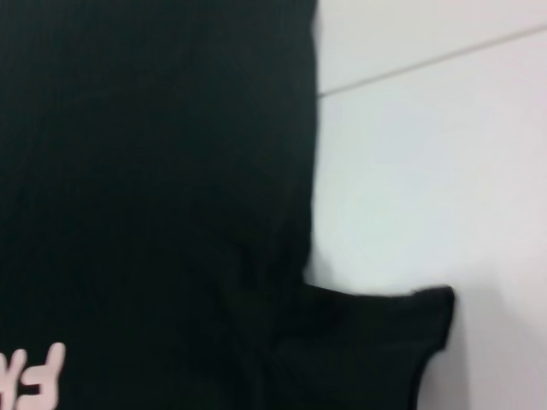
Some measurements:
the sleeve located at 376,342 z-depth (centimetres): 27
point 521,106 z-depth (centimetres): 30
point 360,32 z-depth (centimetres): 38
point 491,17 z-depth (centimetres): 33
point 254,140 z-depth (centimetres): 37
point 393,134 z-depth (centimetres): 32
